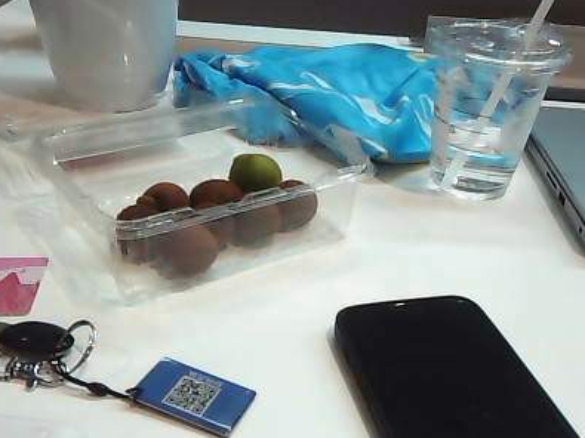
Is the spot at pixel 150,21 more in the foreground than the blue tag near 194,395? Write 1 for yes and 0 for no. 0
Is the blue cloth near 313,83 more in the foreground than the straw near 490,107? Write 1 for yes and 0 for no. 0
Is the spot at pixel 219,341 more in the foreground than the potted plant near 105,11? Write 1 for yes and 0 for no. 1
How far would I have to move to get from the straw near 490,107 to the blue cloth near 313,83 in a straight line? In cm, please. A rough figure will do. Approximately 17 cm.
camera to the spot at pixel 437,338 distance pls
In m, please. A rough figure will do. Approximately 0.33 m.
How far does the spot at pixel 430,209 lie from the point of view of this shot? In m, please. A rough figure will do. Approximately 0.47 m.
